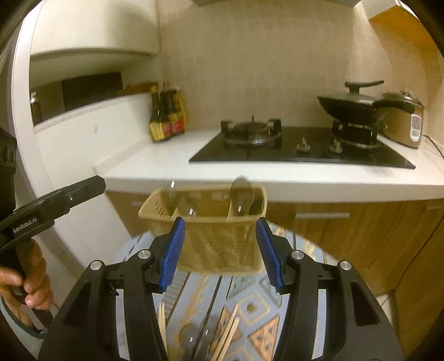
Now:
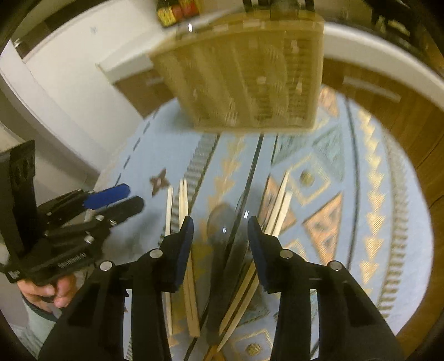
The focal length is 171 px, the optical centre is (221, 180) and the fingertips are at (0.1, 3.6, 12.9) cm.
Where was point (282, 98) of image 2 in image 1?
[234, 257]
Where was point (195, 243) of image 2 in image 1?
[170, 347]
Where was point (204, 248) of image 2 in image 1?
[177, 350]
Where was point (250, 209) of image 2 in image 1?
[209, 328]
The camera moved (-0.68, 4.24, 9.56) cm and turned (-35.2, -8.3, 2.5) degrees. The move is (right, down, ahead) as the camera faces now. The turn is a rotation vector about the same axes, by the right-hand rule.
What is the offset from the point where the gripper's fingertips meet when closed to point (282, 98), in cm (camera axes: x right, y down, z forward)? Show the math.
In image 1: (234, 257)
Lens distortion: too large to triangulate
Depth ~ 15.8 cm
Right of the camera ~ 6.4 cm
Down from the camera ~ -8.7 cm
From the fingertips = (right, down, depth) - fingertips = (6.4, -8.7, 15.8) - (0.1, 3.6, 12.9) = (6.3, -12.3, 2.9) cm
Between the fingers? no
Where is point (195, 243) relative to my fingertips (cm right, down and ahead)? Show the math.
In image 1: (170, 347)
Lens distortion: too large to triangulate
Depth ~ 17.6 cm
Right of the camera ~ -2.9 cm
Down from the camera ~ 6.9 cm
From the fingertips = (right, down, depth) - fingertips = (-2.9, 6.9, 17.6) - (0.1, 3.6, 12.9) = (-3.0, 3.3, 4.7) cm
Between the fingers? no
